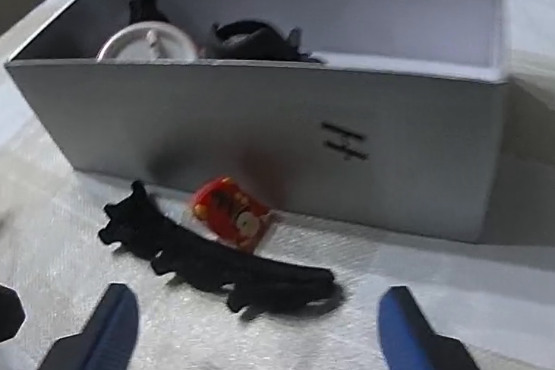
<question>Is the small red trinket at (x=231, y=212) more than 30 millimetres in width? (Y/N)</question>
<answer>N.</answer>
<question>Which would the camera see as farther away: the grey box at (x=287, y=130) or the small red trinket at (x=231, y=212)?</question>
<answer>The small red trinket.</answer>
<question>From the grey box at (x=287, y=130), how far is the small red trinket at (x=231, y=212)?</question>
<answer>0.036 metres.</answer>
